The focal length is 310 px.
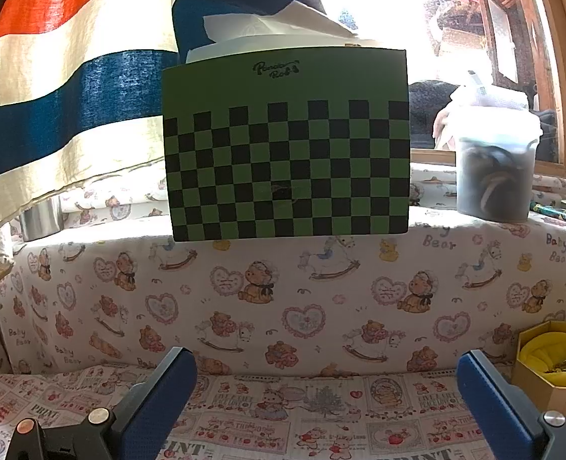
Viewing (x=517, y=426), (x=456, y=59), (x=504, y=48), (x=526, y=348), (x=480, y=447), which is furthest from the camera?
(x=456, y=59)

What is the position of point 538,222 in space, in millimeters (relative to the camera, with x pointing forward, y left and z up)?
(217, -237, 14)

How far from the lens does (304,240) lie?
233mm

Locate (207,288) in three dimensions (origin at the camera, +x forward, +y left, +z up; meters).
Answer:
(0.252, 0.065, -0.048)

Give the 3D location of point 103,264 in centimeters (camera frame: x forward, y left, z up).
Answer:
(26.4, 17.6, -2.9)

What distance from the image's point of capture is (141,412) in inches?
2.49

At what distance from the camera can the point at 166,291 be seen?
0.258 metres

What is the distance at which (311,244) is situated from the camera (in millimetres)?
233

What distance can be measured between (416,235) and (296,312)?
0.377 ft

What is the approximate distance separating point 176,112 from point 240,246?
0.113 metres

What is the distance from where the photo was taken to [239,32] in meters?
0.205

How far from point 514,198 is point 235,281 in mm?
255

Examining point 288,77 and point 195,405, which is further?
point 195,405

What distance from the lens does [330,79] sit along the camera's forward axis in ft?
0.597

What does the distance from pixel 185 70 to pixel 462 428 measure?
331mm

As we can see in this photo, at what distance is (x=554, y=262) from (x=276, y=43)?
300 mm

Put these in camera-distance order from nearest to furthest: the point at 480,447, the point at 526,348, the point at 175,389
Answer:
the point at 175,389
the point at 480,447
the point at 526,348

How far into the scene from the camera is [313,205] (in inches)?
8.07

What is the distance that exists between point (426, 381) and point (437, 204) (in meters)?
0.187

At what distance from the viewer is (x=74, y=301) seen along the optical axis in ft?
0.907

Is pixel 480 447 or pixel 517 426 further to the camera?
pixel 480 447

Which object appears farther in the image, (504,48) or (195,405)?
(504,48)

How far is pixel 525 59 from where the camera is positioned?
68.6cm
